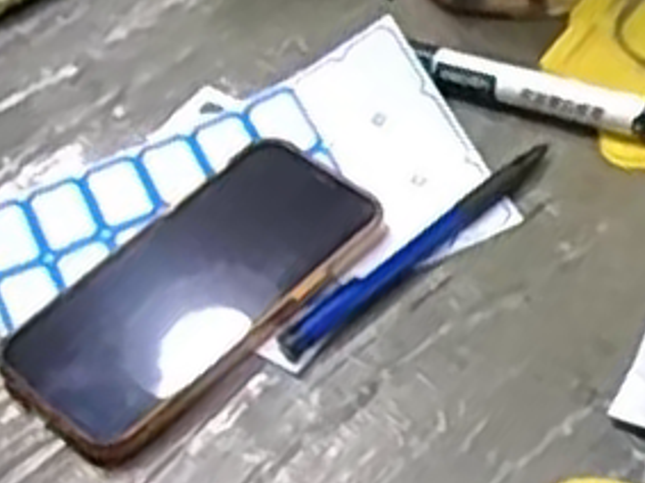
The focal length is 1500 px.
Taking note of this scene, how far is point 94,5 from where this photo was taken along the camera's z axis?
726 mm

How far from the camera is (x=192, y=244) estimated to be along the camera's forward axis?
1.971 feet

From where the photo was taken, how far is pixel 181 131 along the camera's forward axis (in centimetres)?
65.3

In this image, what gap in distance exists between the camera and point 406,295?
0.577 meters

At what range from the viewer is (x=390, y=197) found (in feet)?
2.000

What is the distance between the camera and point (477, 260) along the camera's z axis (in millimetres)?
586

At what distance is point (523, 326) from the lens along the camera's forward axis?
22.06 inches

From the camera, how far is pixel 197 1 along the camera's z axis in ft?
2.358

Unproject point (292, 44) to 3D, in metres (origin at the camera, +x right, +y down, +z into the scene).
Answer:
(-0.012, -0.087, 0.679)

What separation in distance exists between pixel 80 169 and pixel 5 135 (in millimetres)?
47

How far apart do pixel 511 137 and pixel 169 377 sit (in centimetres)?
17.6

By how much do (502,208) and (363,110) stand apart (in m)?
0.081

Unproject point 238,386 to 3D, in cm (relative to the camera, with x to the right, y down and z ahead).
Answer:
(-3.1, 5.3, 55.7)

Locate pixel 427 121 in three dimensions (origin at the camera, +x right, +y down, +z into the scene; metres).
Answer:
(0.044, -0.050, 0.632)

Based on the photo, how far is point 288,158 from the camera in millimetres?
622
